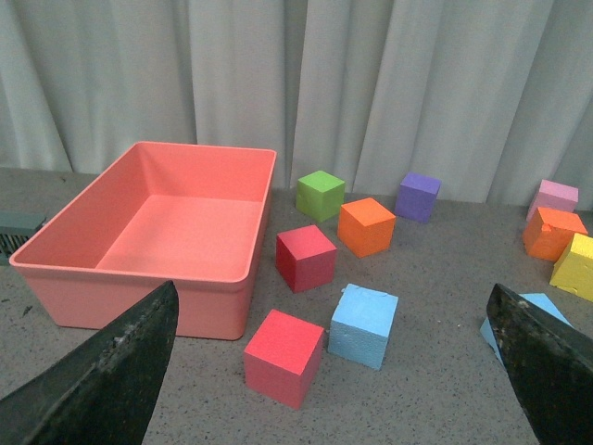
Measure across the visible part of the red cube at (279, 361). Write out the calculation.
True size ≈ 8.0 cm
Edge pixels: (265, 394), (299, 319)
Size in the image = sqrt((299 - 265)^2 + (394 - 319)^2) = 82 px
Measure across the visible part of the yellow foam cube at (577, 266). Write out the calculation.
True size ≈ 8.2 cm
Edge pixels: (570, 292), (586, 237)
Size in the image = sqrt((586 - 570)^2 + (292 - 237)^2) = 57 px
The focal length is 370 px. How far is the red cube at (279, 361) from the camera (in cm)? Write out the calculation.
Distance = focal length * true size / size in the image = 370 * 8.0 / 82 = 36.1 cm
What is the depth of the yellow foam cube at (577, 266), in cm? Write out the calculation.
Distance = focal length * true size / size in the image = 370 * 8.2 / 57 = 53.2 cm
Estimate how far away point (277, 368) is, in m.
0.335
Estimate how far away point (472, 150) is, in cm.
67.0
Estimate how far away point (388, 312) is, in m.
0.391
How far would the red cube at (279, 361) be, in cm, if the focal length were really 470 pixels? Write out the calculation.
Distance = focal length * true size / size in the image = 470 * 8.0 / 82 = 45.9 cm
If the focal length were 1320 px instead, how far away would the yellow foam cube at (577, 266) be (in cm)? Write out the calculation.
Distance = focal length * true size / size in the image = 1320 * 8.2 / 57 = 189.9 cm
